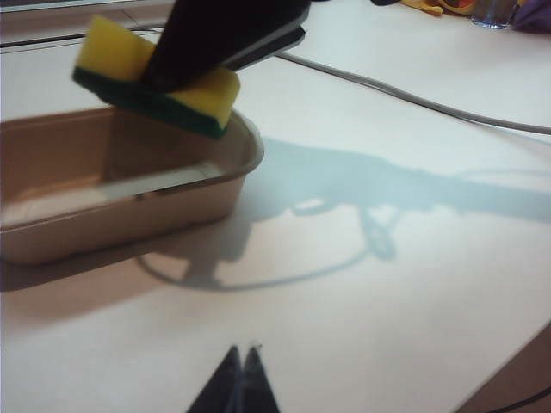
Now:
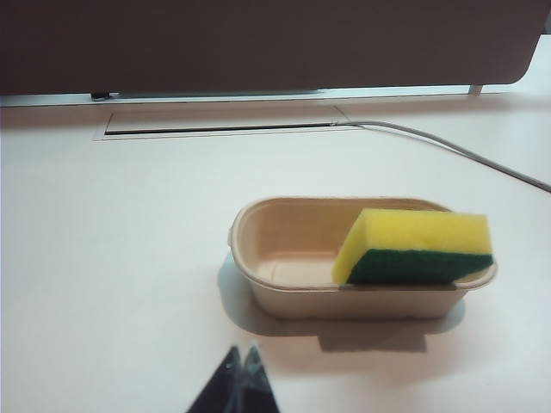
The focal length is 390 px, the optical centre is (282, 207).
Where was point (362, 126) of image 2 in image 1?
[154, 30]
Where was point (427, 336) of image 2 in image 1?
[214, 239]
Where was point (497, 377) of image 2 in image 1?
[279, 259]
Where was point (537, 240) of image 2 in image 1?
[324, 123]
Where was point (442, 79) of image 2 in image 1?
out of view
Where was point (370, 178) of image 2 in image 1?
hidden
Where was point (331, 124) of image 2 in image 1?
hidden
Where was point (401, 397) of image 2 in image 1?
[182, 307]
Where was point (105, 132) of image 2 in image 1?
out of view
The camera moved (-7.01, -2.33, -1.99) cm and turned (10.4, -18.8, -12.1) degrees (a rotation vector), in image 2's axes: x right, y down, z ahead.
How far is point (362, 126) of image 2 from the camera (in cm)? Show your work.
Match in image 1: (154, 30)
Lens distortion: small
With the camera's turn undone = (154, 30) rotated by (-10.4, 18.8, 12.1) degrees = (318, 107)
Disparity in x = 318 − 362 = -44 px
Pixels from centre = 318 − 282 = 36 px
Depth = (focal length × move right − pixels from centre × move ahead) ÷ disparity = (390 × (-7.01) − 36 × (-1.99)) ÷ (-44) = (-2733.9 − (-71.64)) ÷ (-44) = -2662.26 ÷ (-44) = 60.5 cm
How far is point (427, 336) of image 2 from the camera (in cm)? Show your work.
Match in image 1: (214, 239)
Lens distortion: small
With the camera's turn undone = (214, 239) rotated by (-10.4, 18.8, 12.1) degrees = (329, 310)
Disparity in x = 329 − 427 = -98 px
Pixels from centre = 329 − 282 = 47 px
Depth = (focal length × move right − pixels from centre × move ahead) ÷ disparity = (390 × (-7.01) − 47 × (-1.99)) ÷ (-98) = (-2733.9 − (-93.53)) ÷ (-98) = -2640.37 ÷ (-98) = 26.9 cm
